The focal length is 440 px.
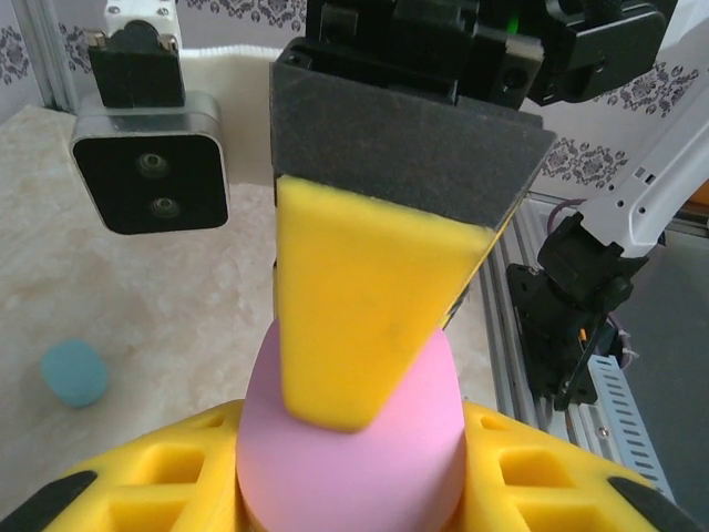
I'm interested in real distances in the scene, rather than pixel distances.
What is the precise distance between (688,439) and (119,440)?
0.548m

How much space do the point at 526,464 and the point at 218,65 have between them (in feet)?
0.432

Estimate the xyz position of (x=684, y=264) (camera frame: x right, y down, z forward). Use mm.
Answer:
(531, -8, 679)

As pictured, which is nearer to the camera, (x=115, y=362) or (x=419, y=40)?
(x=419, y=40)

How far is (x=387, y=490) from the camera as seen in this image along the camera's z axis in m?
0.067

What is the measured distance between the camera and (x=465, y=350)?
0.477 metres

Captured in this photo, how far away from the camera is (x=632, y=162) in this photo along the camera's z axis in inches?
15.39

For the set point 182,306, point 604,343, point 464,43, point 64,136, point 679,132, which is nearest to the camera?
point 464,43

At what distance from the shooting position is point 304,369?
0.223ft

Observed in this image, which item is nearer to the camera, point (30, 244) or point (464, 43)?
point (464, 43)

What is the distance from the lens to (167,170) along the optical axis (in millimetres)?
135

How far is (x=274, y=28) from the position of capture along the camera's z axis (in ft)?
2.055

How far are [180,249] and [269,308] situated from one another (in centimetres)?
13.6

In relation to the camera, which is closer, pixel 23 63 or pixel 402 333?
pixel 402 333

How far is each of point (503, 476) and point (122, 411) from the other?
14.76 inches

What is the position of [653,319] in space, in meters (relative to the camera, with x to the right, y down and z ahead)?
(0.406, 0.066, 0.571)

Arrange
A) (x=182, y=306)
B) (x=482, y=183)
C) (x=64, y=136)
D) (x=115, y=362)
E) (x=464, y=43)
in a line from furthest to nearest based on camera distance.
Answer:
(x=64, y=136)
(x=182, y=306)
(x=115, y=362)
(x=464, y=43)
(x=482, y=183)

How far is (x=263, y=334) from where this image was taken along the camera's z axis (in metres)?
0.446

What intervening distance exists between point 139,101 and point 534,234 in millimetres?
639

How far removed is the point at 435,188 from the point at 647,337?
0.623m

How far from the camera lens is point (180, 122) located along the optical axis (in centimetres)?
12.8

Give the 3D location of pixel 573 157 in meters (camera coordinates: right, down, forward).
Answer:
(0.366, -0.181, 0.700)

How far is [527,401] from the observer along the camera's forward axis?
1.455ft
